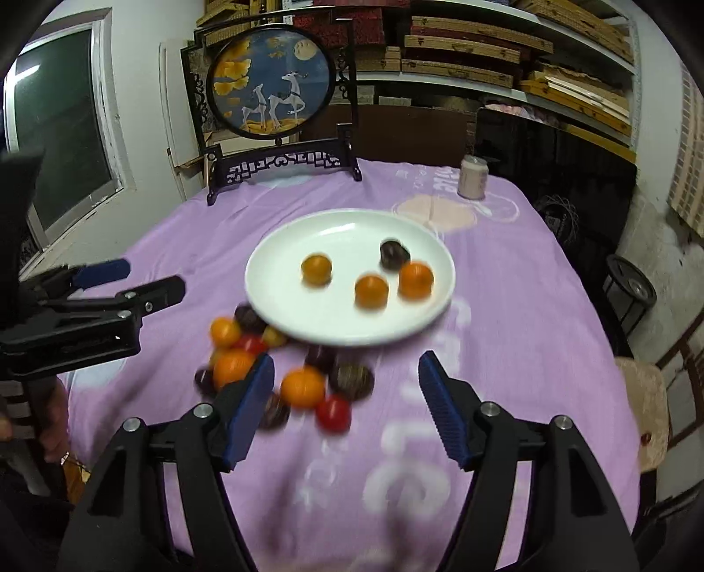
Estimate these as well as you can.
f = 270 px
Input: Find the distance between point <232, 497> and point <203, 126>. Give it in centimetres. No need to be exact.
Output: 72 centimetres
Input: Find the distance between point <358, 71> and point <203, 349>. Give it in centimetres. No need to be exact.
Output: 132 centimetres
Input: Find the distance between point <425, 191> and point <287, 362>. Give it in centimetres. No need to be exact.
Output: 48 centimetres
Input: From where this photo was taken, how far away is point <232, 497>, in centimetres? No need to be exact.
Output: 15 centimetres
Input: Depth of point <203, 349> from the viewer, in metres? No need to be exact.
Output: 0.27 metres
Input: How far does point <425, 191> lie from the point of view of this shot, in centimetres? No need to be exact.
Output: 56 centimetres
